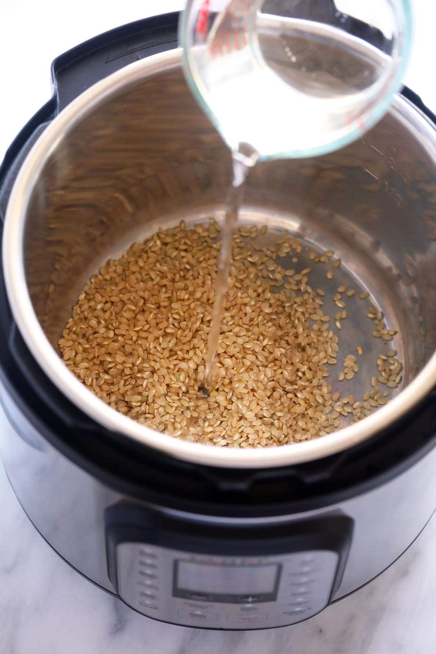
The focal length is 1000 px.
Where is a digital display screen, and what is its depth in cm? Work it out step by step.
Location: (227, 578)
Endpoints: (176, 577), (276, 580)
Span in pixels = √((276 - 176)² + (580 - 577)²) = 100 px
Real span ≈ 5.6 cm
Distance = focal length × real span / span in pixels = 1000 × 5.6 / 100 = 56.0 cm
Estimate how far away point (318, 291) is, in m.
0.806
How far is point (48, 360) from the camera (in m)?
0.539
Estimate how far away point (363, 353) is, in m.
0.782
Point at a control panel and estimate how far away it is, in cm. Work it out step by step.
Location: (224, 567)
Endpoints: (108, 563), (342, 571)
Span in pixels = √((342 - 108)² + (571 - 563)²) = 234 px
Real span ≈ 12.8 cm
Distance = focal length × real span / span in pixels = 1000 × 12.8 / 234 = 54.7 cm
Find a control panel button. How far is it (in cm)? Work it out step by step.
Location: (198, 614)
Endpoints: (177, 612), (218, 617)
Span in pixels = √((218 - 177)² + (617 - 612)²) = 41 px
Real span ≈ 2.5 cm
Distance = focal length × real span / span in pixels = 1000 × 2.5 / 41 = 61.0 cm
